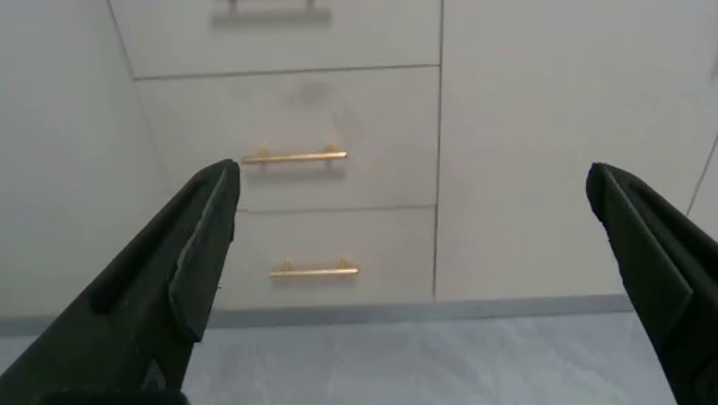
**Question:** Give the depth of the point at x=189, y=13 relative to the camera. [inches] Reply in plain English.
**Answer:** In camera coordinates, the point at x=189, y=13 has a depth of 22.2 inches.

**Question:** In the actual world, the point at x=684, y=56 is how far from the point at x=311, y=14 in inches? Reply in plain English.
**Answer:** The estimated distance from the point at x=311, y=14 to the point at x=684, y=56 is 19.7 inches.

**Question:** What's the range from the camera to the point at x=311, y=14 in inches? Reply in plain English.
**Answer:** Relative to the camera, the point at x=311, y=14 sits at a depth of 22.0 inches.

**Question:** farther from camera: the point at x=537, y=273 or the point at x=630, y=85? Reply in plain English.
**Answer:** Checking the point at x=537, y=273 against the point at x=630, y=85, the farther from the camera turns out to be the point at x=537, y=273.

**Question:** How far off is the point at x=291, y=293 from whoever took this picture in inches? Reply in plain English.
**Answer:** The point at x=291, y=293 lies at roughly 33.3 inches from the camera.

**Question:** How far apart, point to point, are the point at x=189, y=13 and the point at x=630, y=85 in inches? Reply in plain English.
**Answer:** Going straight from the point at x=189, y=13 to the point at x=630, y=85 covers 23.1 inches.

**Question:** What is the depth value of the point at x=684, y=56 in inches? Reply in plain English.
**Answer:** Measured from the camera, the point at x=684, y=56 is 23.5 inches away.

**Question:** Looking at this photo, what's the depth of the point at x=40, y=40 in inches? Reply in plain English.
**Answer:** The distance from the camera to the point at x=40, y=40 comes out to 23.3 inches.

